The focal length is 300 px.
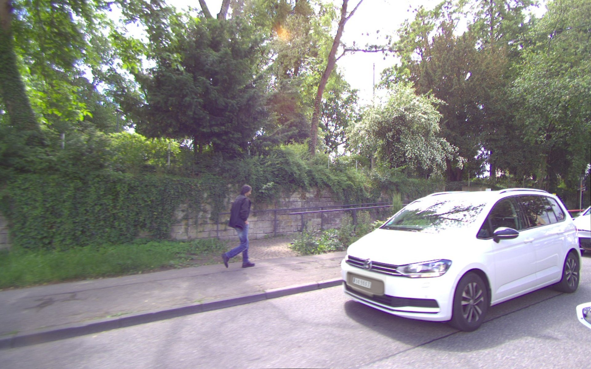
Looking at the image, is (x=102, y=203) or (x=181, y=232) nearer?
(x=102, y=203)

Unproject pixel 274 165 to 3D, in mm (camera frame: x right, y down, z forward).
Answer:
(-796, -674, 10133)

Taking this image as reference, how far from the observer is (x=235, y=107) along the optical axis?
8.71 meters

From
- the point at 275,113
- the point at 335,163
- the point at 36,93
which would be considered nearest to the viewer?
the point at 36,93

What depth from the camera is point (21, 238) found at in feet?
21.0

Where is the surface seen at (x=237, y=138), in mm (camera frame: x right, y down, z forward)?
(-2159, -1662, 10870)

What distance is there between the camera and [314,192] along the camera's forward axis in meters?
11.1

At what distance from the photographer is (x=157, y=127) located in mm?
9531

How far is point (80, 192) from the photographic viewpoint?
281 inches

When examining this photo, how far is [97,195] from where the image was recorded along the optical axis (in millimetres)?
7280

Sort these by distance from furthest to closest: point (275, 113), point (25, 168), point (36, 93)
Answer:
point (275, 113) → point (36, 93) → point (25, 168)

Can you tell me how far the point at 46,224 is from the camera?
6.76m

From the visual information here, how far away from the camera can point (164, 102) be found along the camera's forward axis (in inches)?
326

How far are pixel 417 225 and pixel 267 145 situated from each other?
24.3 ft

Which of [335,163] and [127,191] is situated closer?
[127,191]

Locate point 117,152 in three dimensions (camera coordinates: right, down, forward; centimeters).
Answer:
(-488, -89, 821)

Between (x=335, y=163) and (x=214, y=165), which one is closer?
(x=214, y=165)

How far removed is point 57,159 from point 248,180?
15.4ft

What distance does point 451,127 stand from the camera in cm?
1718

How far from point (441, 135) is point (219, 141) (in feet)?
35.3

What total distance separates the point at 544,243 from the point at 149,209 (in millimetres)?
8337

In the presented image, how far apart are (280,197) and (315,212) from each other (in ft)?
5.15

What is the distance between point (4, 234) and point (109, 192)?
6.78 ft
